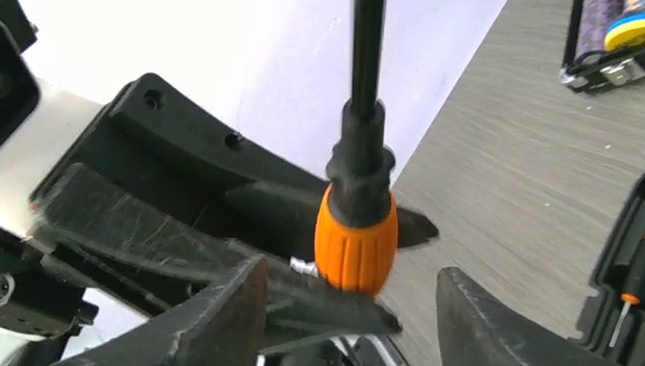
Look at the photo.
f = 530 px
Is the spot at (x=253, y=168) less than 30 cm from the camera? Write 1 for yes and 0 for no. 1
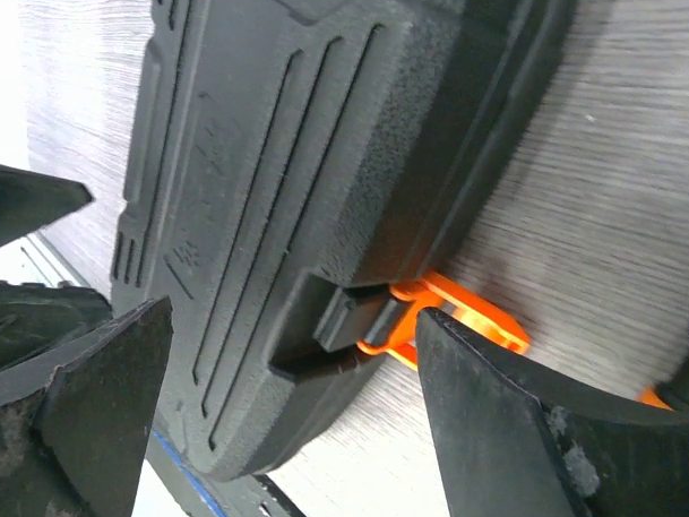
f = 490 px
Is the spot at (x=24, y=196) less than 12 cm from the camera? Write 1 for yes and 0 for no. 0
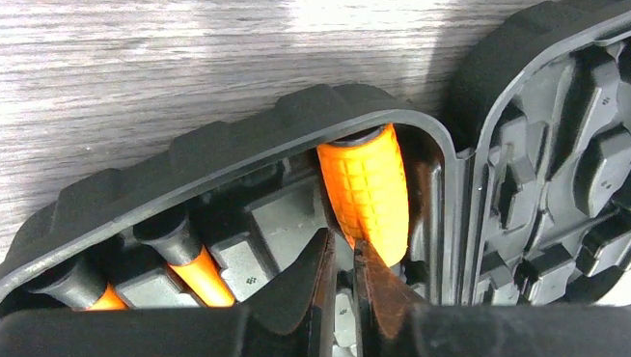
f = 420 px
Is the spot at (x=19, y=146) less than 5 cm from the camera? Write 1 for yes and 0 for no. 0
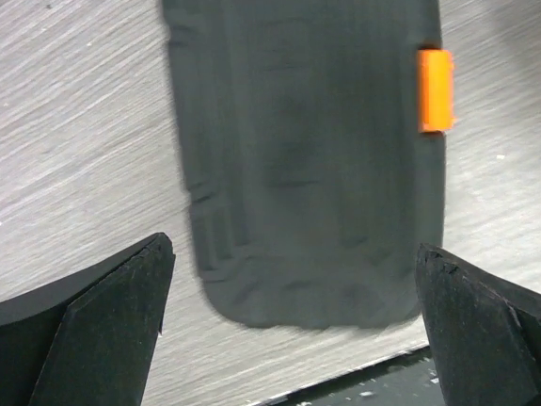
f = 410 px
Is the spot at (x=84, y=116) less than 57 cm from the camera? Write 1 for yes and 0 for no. 1
